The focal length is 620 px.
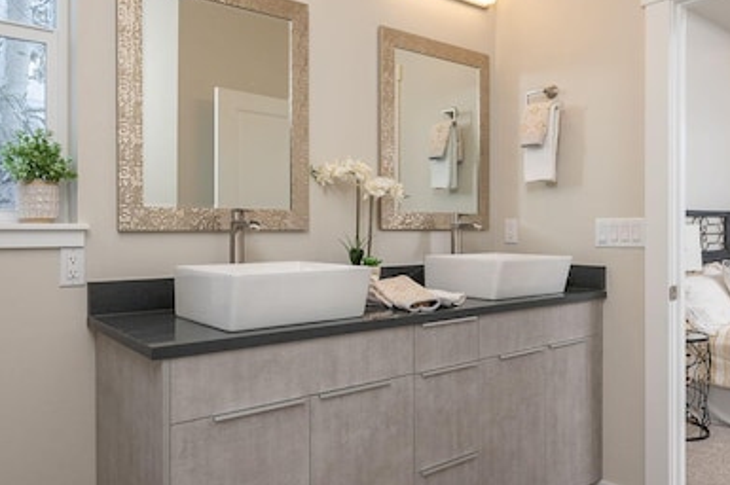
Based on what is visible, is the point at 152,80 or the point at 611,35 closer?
the point at 152,80

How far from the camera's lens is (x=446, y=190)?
9.25ft

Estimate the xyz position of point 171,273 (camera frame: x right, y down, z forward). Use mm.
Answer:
(-631, 101, 1990)

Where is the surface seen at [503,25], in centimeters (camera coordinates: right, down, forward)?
(67, -106, 299)

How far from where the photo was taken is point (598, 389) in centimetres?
262

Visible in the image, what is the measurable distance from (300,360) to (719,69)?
4.62 m

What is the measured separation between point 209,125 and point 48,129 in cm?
50

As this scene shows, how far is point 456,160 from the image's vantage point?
2855 mm

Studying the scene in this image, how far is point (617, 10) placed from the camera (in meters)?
2.55

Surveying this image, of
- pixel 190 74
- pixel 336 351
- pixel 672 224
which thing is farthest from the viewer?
pixel 672 224

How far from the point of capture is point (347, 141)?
2447 millimetres

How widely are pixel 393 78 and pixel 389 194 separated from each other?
536mm

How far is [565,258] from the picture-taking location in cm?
250

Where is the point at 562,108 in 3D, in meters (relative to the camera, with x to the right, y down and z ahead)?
(0.87, -0.60, 2.76)

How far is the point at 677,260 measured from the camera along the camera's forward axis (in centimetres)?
244

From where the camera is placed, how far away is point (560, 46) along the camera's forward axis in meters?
2.76

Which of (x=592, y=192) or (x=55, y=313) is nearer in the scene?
(x=55, y=313)

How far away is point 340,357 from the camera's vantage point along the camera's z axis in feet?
5.63

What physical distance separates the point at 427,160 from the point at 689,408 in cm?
229

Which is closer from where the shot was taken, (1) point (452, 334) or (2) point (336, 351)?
(2) point (336, 351)

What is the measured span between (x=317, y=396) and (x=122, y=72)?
1143 millimetres

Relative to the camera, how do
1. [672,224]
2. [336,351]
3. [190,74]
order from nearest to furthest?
1. [336,351]
2. [190,74]
3. [672,224]

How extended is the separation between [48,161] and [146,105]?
0.36 metres
